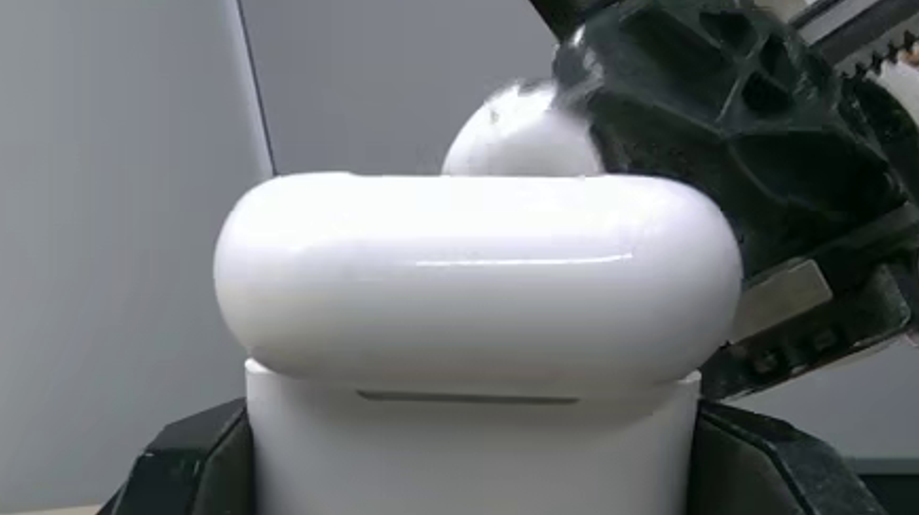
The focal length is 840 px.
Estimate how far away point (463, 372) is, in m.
0.077
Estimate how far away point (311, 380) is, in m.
0.081
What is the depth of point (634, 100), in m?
0.089
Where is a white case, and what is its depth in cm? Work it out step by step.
Pixel: (472, 412)
Edge pixels: (249, 395), (699, 398)
Span in pixels = sqrt((699 - 249)^2 + (398 - 395)^2) = 450 px
True span ≈ 4.8 cm
Depth = focal length * true span / span in pixels = 840 * 4.8 / 450 = 9.0 cm
